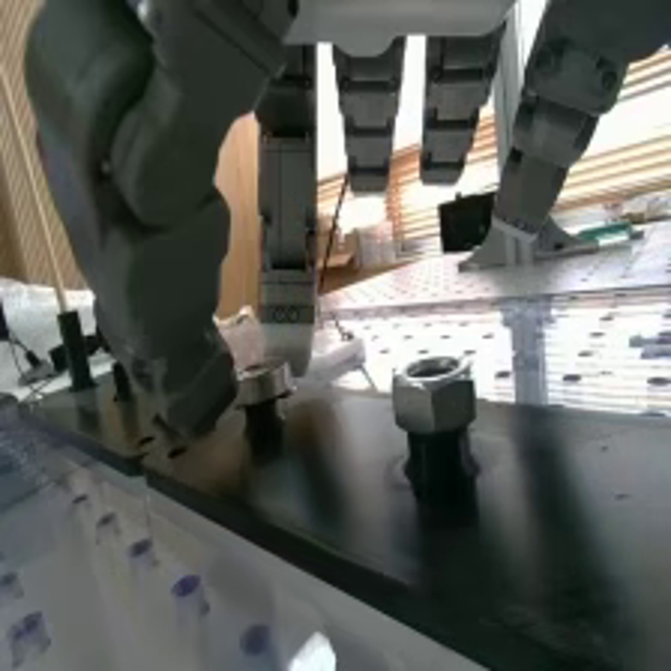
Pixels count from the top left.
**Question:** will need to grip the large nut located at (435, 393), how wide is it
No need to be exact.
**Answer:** Around 0.02 m

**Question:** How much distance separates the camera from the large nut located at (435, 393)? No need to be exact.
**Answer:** Around 0.09 m

